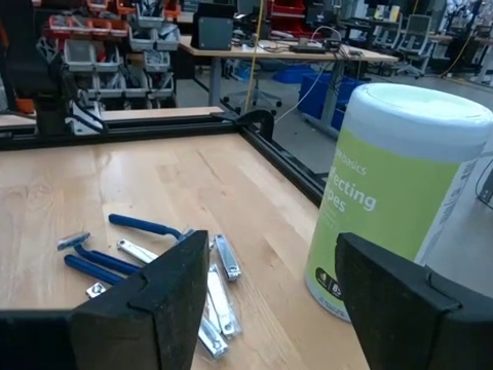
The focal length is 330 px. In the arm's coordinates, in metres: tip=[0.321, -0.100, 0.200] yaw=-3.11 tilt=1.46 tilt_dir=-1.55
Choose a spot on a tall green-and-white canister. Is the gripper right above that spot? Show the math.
Tall green-and-white canister: at (401, 200)
Spot straight below the gripper: below the image
Gap right in the image ~ 0.116 m
Gap up in the image ~ 0.129 m
Image right, in the arm's axes = (cos(yaw), sin(yaw)) = (cos(-3.11), sin(-3.11)) = (-1.000, -0.032)
Image up, in the arm's axes = (-sin(yaw), cos(yaw)) = (0.032, -1.000)
Move = gap right * image right + gap up * image up = 0.116 * (-1.000, -0.032) + 0.129 * (0.032, -1.000) = (-0.112, -0.133) m
New position = tip + move = (0.321, -0.100) + (-0.112, -0.133) = (0.209, -0.233) m
Length of the move = sqrt((-0.112)**2 + (-0.133)**2) = 0.174 m
Lined up (within 0.02 m)? 0.174 >= 0.02, so no
